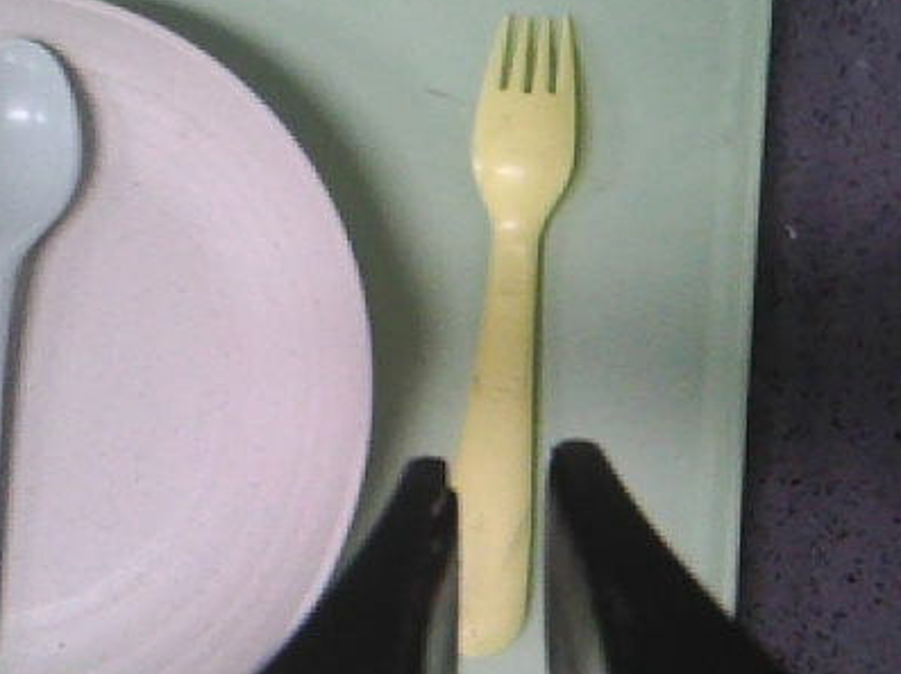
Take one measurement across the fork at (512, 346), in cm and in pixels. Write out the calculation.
True size ≈ 15.8 cm
Edges: (496, 651), (531, 19)
Size in pixels = √((531 - 496)² + (651 - 19)²) = 633 px
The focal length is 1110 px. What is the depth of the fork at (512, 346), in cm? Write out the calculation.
Distance from the camera = focal length · true size / size in pixels = 1110 · 15.8 / 633 = 27.7 cm
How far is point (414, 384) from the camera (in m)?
0.281
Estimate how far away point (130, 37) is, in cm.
27.5
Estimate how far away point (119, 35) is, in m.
0.276
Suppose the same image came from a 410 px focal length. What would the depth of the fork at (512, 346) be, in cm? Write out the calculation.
Distance from the camera = focal length · true size / size in pixels = 410 · 15.8 / 633 = 10.2 cm
